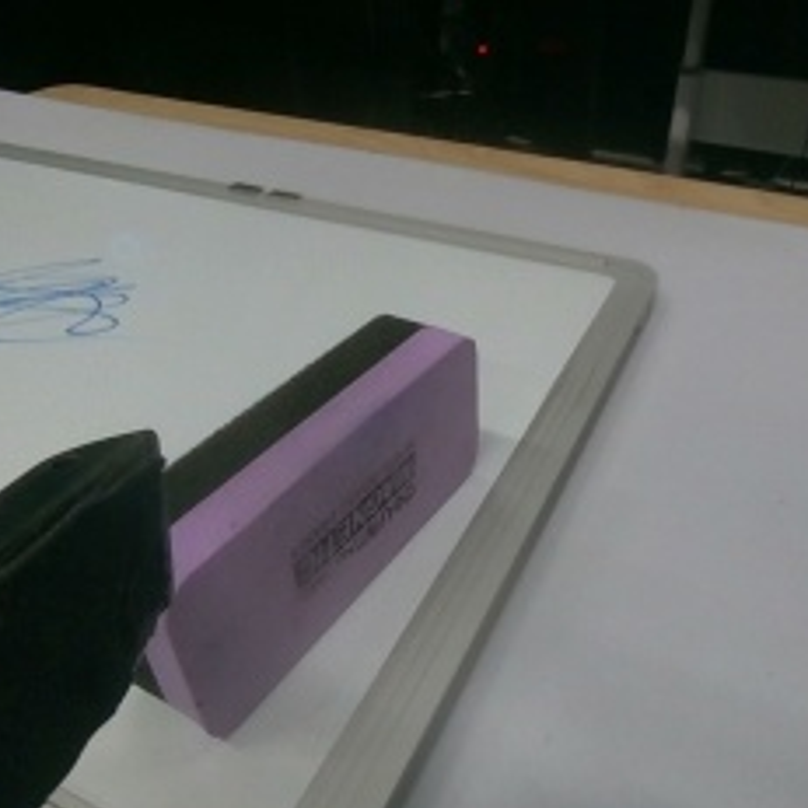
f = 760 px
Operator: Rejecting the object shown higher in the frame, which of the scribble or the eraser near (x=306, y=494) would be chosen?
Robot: The eraser.
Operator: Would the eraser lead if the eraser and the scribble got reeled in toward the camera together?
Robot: Yes.
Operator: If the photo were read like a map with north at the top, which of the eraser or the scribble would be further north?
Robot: The scribble.
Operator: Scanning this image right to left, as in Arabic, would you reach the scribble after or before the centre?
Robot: After.
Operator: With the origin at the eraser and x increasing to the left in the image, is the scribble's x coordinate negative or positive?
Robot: Positive.
